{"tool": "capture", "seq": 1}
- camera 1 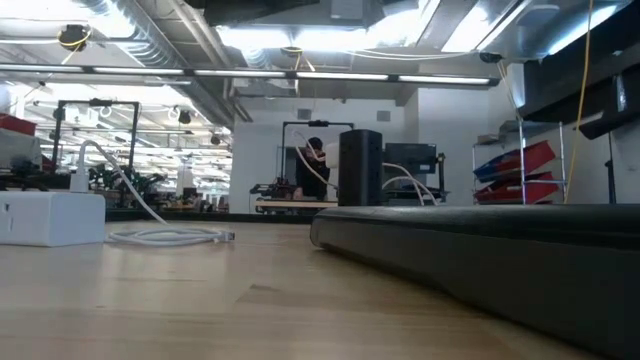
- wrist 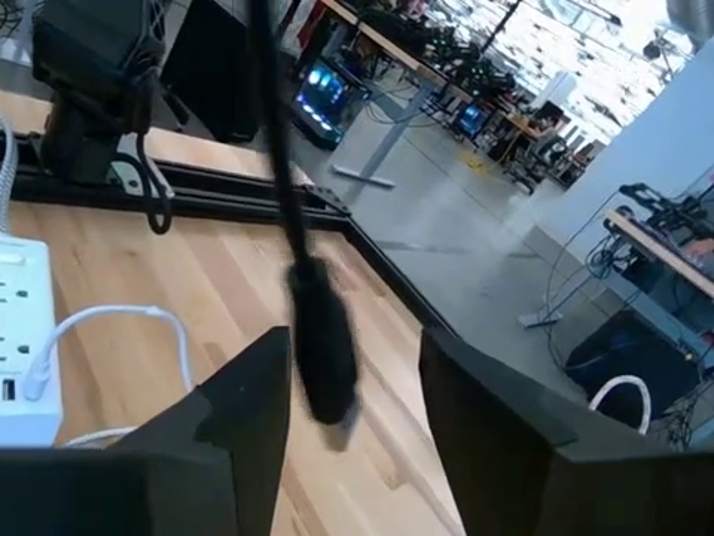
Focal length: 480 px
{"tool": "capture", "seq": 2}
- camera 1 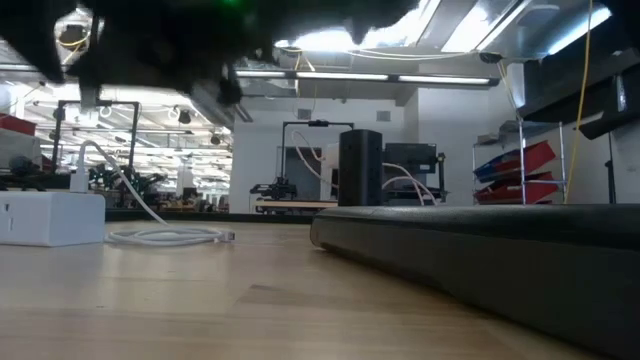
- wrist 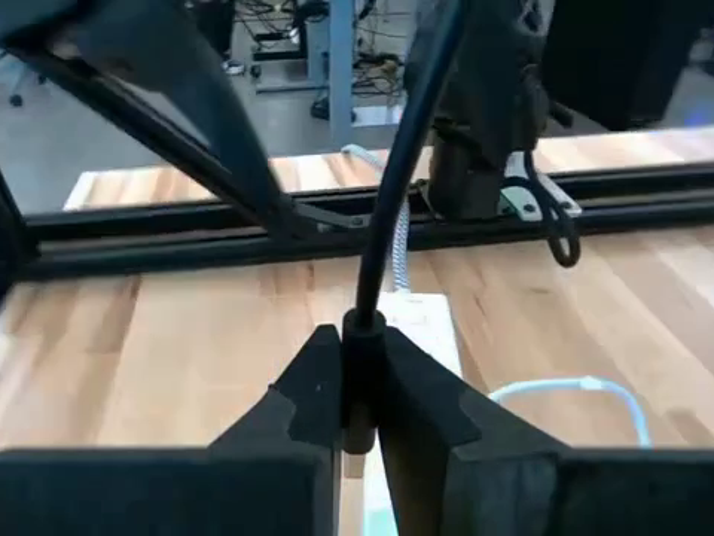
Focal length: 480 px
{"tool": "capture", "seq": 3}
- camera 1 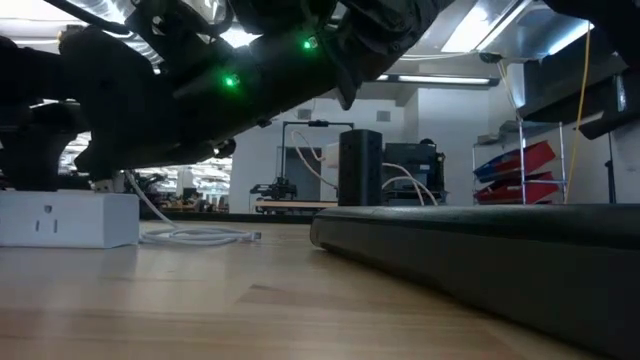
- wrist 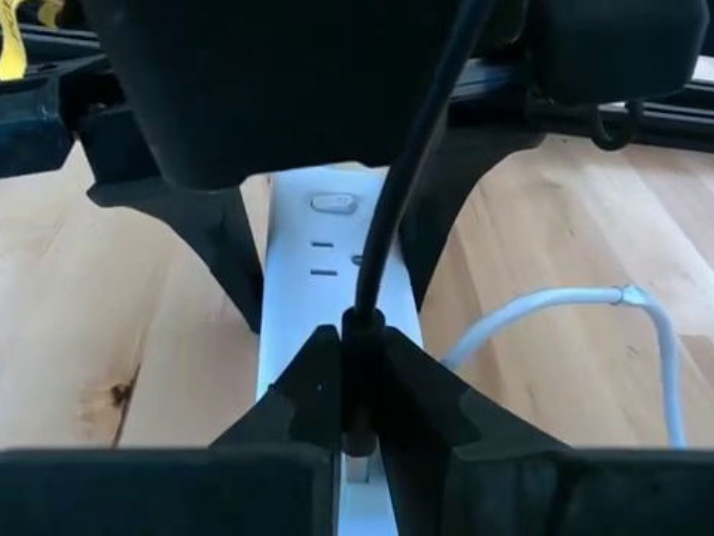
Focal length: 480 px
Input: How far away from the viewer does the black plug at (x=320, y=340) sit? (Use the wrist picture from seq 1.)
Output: The camera is 10 centimetres from the black plug at (x=320, y=340).
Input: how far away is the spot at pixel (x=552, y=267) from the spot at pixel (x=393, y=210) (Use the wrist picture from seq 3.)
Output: Close to 17 centimetres.
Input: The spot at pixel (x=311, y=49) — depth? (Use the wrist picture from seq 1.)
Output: About 368 centimetres.
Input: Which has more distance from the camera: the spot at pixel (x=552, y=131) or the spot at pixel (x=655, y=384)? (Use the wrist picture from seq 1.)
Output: The spot at pixel (x=552, y=131) is farther.
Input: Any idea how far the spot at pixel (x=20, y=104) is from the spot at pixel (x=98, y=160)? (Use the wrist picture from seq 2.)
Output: ~113 centimetres
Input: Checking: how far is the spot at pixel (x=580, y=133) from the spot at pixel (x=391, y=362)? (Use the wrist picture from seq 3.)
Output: 29 centimetres or so.
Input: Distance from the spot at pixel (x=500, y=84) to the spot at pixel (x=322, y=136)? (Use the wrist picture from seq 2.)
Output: That's roughly 206 centimetres.
